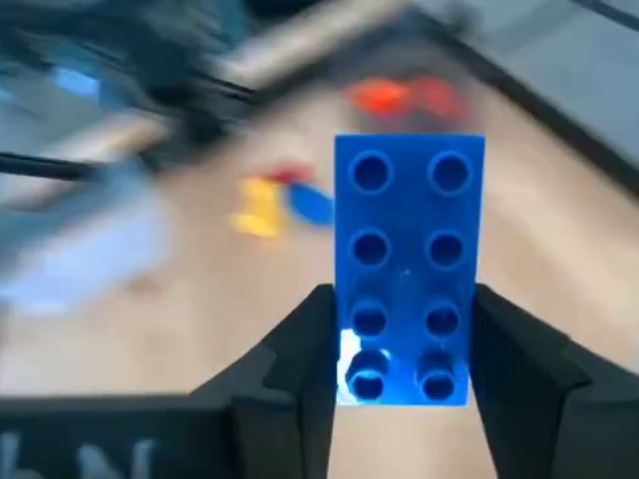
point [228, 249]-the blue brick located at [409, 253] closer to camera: blue brick located at [409, 253]
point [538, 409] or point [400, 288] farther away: point [400, 288]
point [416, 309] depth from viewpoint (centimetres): 9.5
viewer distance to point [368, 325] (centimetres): 9.5
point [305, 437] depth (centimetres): 6.6
